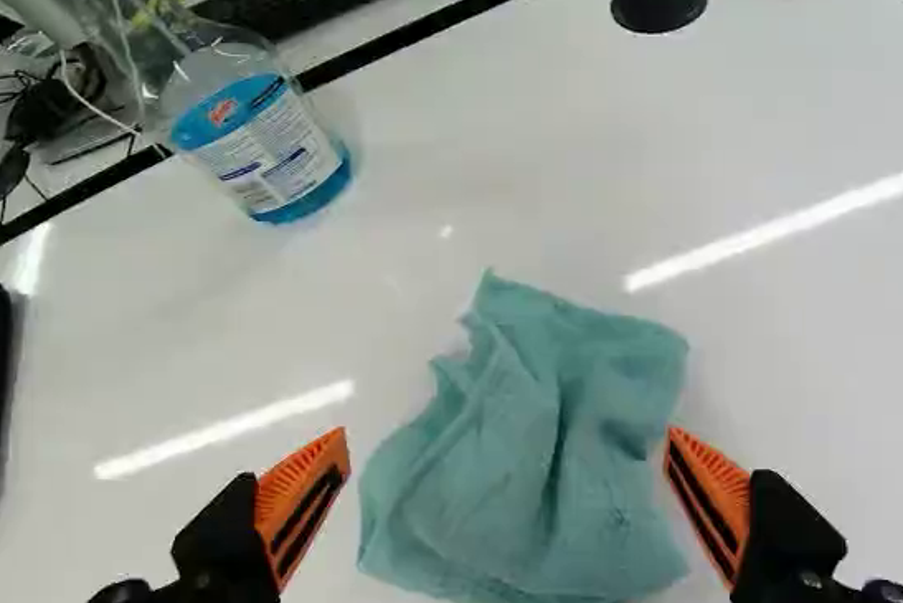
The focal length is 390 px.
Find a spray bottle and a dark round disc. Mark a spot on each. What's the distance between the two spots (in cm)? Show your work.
Spray bottle: at (218, 99), depth ≈ 27.4 cm
Dark round disc: at (659, 0), depth ≈ 38.0 cm
Offset in the image plane ≈ 39.3 cm
Depth offset = 38.0 - 27.4 = 10.6 cm
Total distance = √(offset in the image plane² + depth offset²) = √(39.3² + 10.6²) = 40.7 cm
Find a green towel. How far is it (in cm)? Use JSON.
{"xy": [509, 501], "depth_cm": 21.6}
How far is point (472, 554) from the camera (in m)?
0.216
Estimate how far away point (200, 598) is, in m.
0.098
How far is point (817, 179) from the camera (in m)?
0.292
